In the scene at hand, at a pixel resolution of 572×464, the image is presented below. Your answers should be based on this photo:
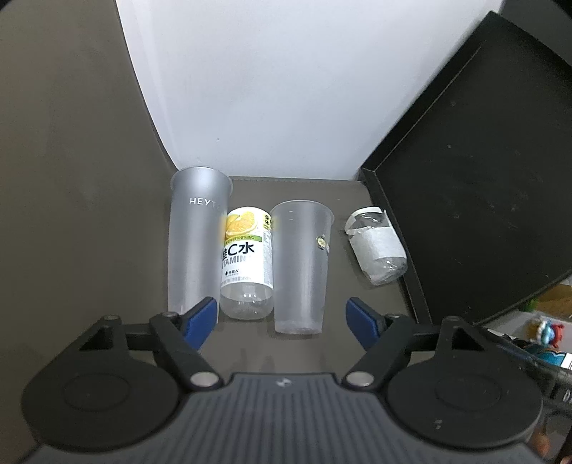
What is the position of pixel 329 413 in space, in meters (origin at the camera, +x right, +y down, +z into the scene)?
(0.010, 0.037, 0.048)

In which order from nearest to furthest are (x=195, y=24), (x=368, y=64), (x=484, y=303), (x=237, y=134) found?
(x=195, y=24), (x=484, y=303), (x=368, y=64), (x=237, y=134)

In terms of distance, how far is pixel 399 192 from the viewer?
1.435ft

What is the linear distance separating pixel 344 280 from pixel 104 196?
0.30 metres

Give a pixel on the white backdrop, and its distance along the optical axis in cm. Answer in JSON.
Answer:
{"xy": [272, 89], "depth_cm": 34.2}

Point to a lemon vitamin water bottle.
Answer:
(247, 264)

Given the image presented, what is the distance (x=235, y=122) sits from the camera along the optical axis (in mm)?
382

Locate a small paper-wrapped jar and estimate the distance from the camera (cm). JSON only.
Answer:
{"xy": [377, 246], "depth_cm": 33.8}

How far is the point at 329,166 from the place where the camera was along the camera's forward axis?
1.586 ft

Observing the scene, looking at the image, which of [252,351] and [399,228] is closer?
[252,351]

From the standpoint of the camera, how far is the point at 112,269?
7.75 inches

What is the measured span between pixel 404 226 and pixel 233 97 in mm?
345

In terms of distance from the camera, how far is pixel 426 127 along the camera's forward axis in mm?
378

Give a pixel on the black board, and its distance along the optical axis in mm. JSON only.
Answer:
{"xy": [465, 186], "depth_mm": 313}

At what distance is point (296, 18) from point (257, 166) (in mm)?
268

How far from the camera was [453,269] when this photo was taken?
325 millimetres

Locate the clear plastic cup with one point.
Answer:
(302,268)

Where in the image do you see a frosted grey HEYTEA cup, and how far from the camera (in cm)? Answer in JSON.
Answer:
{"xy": [197, 243], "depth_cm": 27.9}

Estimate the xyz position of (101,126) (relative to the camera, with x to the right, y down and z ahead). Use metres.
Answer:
(-0.164, -0.104, 0.182)

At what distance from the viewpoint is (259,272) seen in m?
0.28

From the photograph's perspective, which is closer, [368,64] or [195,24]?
[195,24]

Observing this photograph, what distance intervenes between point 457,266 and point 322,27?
0.38 meters

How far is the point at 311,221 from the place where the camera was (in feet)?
1.00
